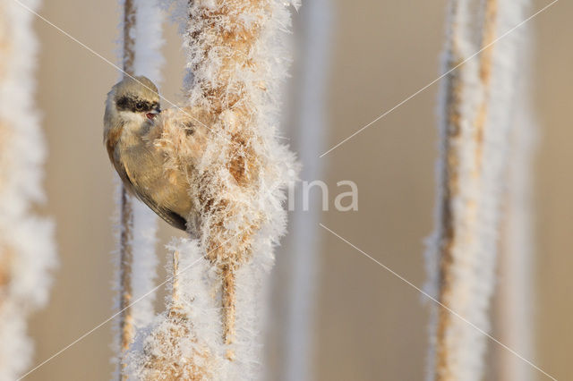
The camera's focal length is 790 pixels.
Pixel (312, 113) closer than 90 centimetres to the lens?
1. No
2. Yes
2
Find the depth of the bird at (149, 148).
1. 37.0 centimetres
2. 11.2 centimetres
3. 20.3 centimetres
1
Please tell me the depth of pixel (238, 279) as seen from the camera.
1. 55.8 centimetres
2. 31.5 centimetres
2
